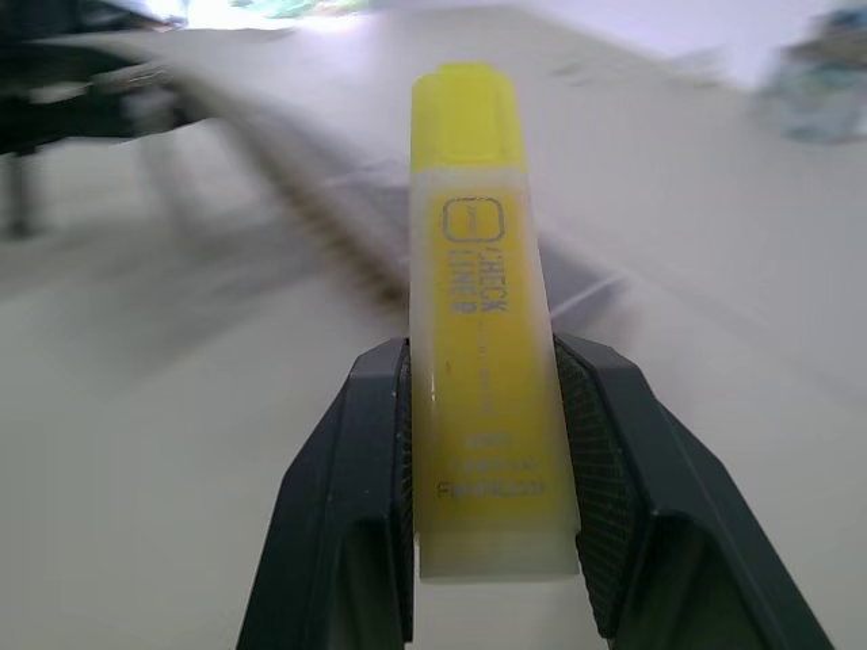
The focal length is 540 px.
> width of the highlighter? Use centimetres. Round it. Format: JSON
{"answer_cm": 2}
